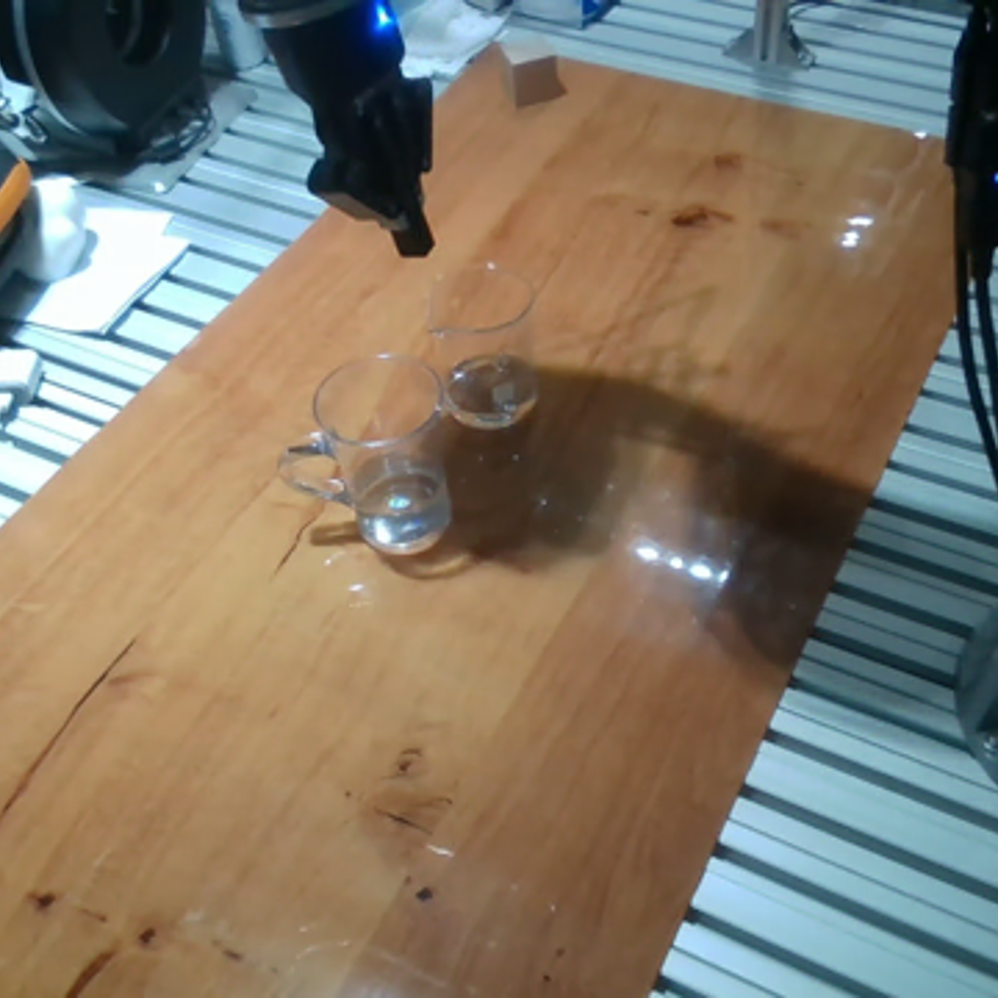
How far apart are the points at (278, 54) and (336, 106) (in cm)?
4.2
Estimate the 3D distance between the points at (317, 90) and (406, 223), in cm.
11.1
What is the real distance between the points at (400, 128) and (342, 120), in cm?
5.2
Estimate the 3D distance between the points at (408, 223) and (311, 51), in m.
0.132
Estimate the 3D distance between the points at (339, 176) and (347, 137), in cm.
2.5
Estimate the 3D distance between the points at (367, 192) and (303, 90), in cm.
6.8
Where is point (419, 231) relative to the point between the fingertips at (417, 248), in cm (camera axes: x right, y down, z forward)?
0.4, -0.7, -1.8
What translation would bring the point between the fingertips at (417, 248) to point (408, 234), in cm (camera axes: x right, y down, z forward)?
-0.3, -0.5, -2.2
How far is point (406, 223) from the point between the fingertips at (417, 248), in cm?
2.9
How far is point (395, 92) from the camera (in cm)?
77.2
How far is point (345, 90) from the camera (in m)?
0.729
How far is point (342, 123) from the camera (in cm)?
74.2
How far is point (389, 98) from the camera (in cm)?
77.3
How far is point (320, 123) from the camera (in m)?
0.748
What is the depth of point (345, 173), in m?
0.746
